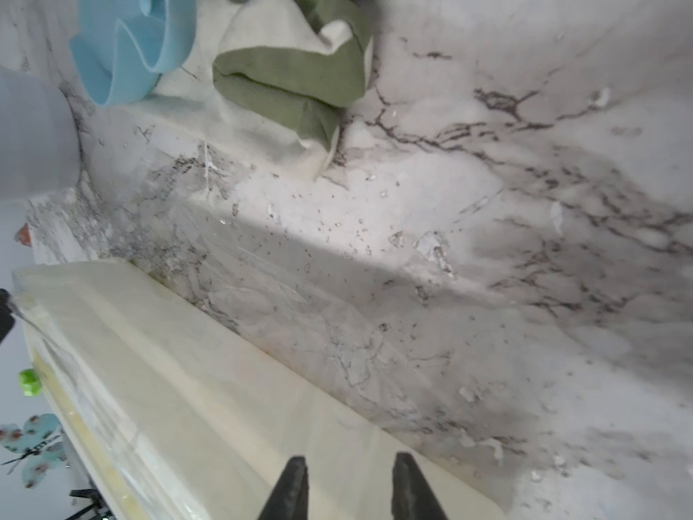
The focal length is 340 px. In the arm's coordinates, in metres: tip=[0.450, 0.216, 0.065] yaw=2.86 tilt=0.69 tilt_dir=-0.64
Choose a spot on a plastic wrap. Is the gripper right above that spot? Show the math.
Plastic wrap: pixel (200, 390)
Going straight down, the gripper lands at: (427, 390)
Offset right in the picture ≈ -0.089 m
Offset up in the picture ≈ -0.011 m
Picture right, in the arm's axes = (cos(yaw), sin(yaw)) = (cos(2.86), sin(2.86)) = (-0.961, 0.278)
Picture up, in the arm's axes = (-sin(yaw), cos(yaw)) = (-0.278, -0.961)
Move = offset right × picture right + offset up × picture up = -0.089 × (-0.961, 0.278) + (-0.011) × (-0.278, -0.961) = (0.089, -0.014) m
New position = tip + move = (0.450, 0.216) + (0.089, -0.014) = (0.539, 0.202) m
Distance to move = √(0.089² + (-0.014)²) = 0.090 m
Lined up (within 0.02 m)? 0.090 ≥ 0.02, so no
